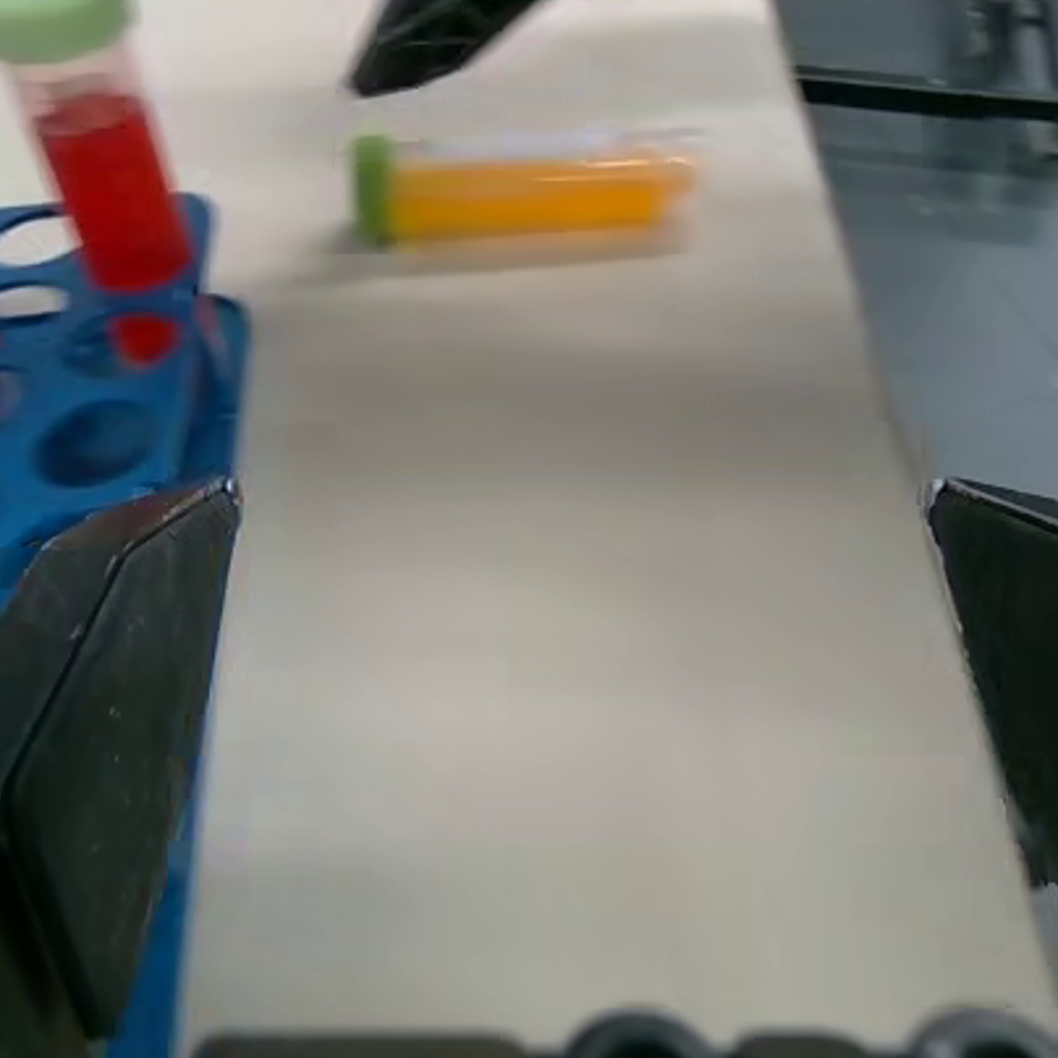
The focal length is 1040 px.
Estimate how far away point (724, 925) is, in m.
0.185
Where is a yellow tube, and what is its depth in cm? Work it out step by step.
Pixel: (587, 182)
Edge pixels: (357, 190), (690, 186)
Apparent size = √((690 - 357)² + (190 - 186)²) = 333 px
True size ≈ 10.9 cm
Depth = focal length × true size / apparent size = 1040 × 10.9 / 333 = 34.0 cm
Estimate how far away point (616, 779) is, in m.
0.206
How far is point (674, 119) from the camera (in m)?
0.391
